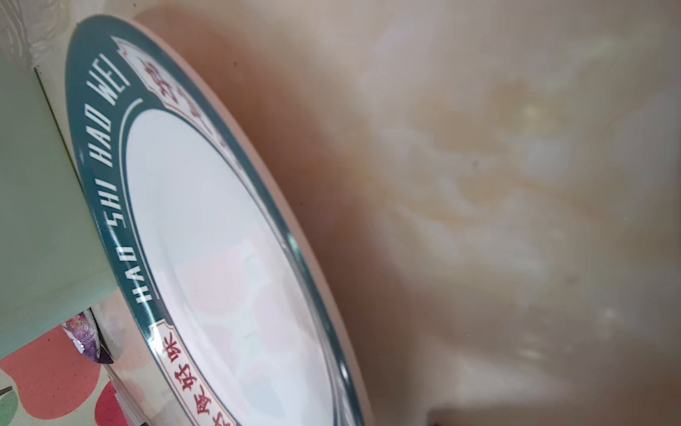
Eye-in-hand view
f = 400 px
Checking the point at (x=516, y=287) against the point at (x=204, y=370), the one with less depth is the point at (x=516, y=287).
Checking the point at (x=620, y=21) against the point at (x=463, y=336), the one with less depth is the point at (x=620, y=21).
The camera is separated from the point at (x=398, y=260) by 8.2 cm.
